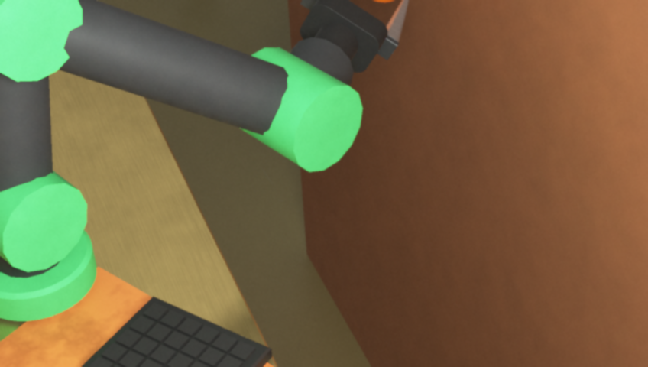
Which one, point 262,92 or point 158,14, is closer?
point 262,92

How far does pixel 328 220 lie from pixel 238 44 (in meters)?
0.914

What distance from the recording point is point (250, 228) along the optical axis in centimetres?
242.1

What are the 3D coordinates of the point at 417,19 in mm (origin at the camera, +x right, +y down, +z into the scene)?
(112, -196, 1489)

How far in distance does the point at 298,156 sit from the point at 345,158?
2.693 feet

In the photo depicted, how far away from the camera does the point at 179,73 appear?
1.060 m

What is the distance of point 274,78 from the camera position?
3.652ft

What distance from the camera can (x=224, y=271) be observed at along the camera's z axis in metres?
1.168

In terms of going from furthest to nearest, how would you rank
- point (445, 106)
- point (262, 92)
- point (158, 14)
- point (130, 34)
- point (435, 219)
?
point (158, 14) → point (435, 219) → point (445, 106) → point (262, 92) → point (130, 34)

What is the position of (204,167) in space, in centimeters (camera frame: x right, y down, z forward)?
(-24.8, -3.4, 258.0)

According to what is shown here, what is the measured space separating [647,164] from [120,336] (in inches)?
18.86

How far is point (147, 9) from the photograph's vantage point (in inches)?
121.42

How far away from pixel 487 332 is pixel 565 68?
0.483 m

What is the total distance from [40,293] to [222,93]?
24.1cm

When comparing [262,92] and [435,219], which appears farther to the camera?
[435,219]

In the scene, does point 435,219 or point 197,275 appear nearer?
point 197,275

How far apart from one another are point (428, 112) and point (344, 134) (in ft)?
1.327

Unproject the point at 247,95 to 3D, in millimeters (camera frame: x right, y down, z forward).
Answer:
(-68, -78, 1096)

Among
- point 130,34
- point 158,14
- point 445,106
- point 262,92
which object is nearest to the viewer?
point 130,34

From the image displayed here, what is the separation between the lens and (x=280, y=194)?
249.8 cm

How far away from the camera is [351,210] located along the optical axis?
198.2 cm

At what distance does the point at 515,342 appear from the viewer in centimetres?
146.7

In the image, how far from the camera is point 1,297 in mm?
1108
